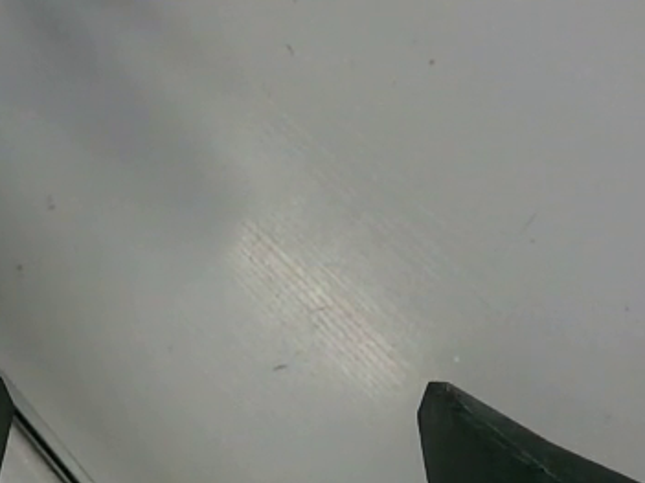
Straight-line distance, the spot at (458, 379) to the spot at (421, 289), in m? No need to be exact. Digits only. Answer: 0.05
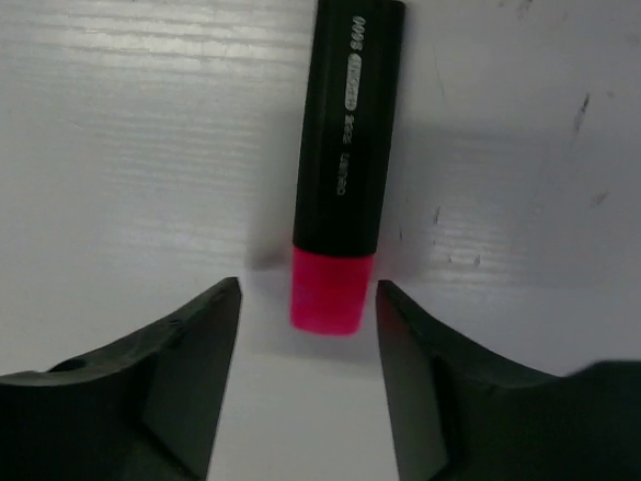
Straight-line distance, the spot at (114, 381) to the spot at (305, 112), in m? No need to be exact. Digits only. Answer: 0.09
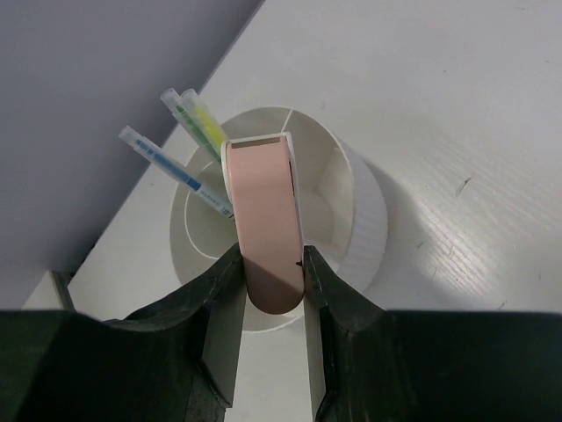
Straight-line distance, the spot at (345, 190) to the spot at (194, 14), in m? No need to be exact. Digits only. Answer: 0.29
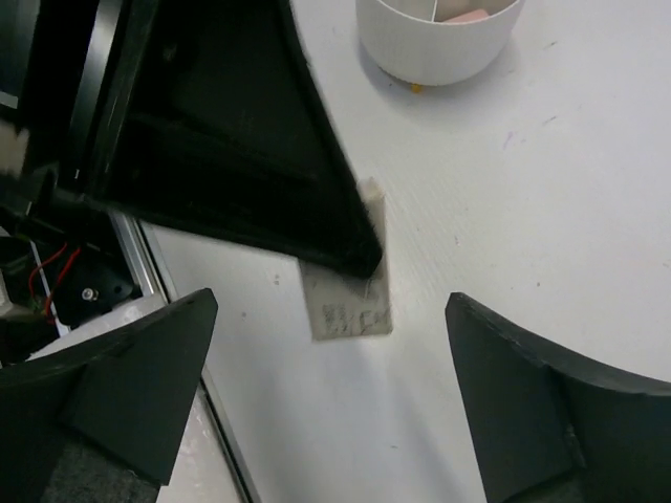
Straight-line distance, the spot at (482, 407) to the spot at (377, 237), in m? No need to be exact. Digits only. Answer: 0.06
